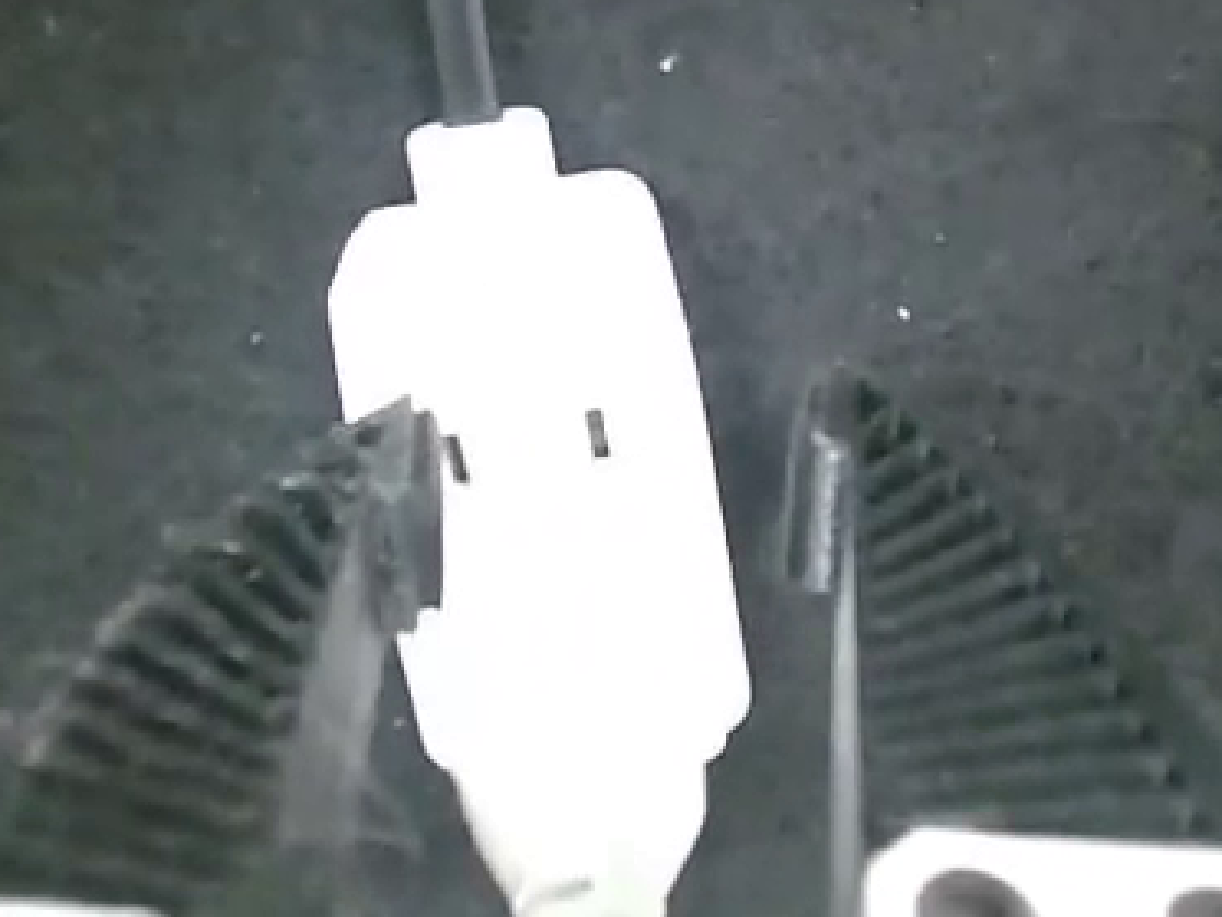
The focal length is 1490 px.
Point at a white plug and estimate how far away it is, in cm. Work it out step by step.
Location: (576, 672)
Edges: (442, 606), (724, 543)
Apparent size = √((724 - 442)² + (606 - 543)²) = 289 px
Physical size ≈ 2.4 cm
Depth = focal length × physical size / apparent size = 1490 × 2.4 / 289 = 12.4 cm
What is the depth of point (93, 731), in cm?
8.8
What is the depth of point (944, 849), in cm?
7.8
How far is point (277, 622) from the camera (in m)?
0.099
